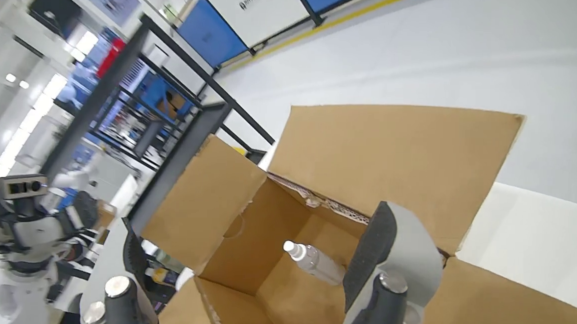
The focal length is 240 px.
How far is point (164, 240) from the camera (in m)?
0.425
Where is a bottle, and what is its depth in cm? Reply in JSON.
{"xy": [308, 256], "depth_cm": 33.7}
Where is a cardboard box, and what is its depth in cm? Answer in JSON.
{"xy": [232, 203], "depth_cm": 43.4}
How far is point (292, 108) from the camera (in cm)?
41.6
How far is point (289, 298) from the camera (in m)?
0.451
